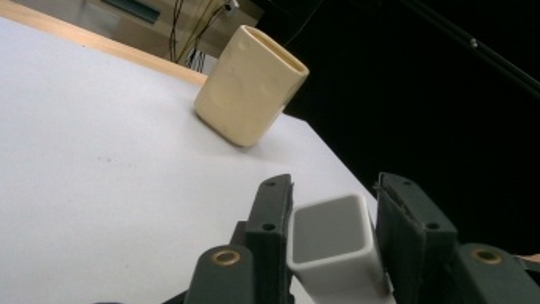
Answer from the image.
width (the cup located at (257, 76)) ... 8.1cm.
the smooth white plastic tube located at (334, 260) or the cup located at (257, 76) in front ... The smooth white plastic tube.
